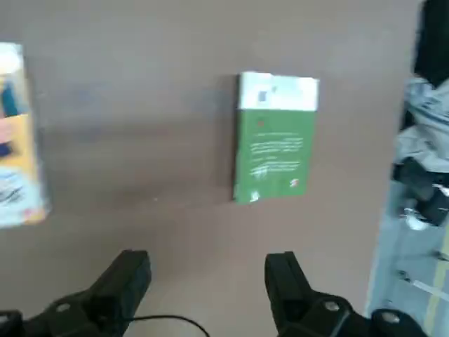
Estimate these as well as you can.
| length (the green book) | 9 in |
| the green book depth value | 21 in |
